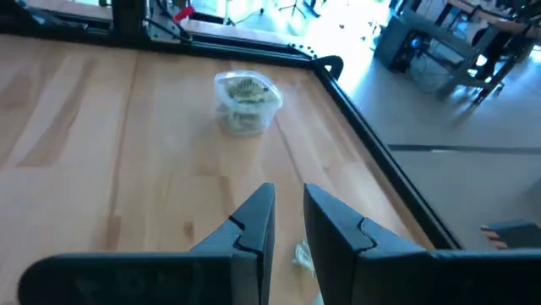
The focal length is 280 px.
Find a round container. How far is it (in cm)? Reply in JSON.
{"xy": [247, 91], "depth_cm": 36.8}
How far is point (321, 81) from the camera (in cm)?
56.9
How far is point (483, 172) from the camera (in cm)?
210.0
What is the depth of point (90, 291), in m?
0.035
